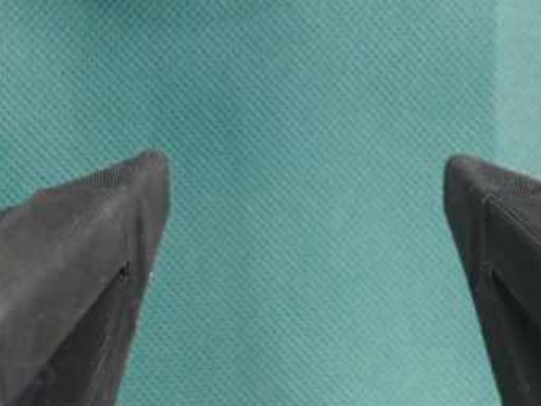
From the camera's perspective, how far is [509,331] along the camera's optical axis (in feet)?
0.461

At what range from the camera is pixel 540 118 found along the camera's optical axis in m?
0.206

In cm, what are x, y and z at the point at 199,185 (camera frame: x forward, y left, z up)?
(20.5, 1.4, 0.4)

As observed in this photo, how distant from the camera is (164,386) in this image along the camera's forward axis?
0.212 m

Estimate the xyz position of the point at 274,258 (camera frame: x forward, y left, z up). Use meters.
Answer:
(0.208, -0.001, -0.011)

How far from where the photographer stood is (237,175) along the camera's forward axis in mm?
205

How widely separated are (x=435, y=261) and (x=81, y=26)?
0.086m

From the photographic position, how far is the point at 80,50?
20.0 cm

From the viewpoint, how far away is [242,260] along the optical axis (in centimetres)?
20.8

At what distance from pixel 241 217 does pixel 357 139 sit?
0.093 ft

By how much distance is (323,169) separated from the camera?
0.206 meters

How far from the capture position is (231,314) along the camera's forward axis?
21.0cm

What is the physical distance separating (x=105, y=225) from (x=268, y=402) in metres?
0.087

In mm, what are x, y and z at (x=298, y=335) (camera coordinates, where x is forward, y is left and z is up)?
(211, -6, -27)

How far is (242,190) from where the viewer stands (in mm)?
206

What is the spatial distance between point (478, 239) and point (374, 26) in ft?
0.219

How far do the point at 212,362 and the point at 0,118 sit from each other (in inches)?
2.58
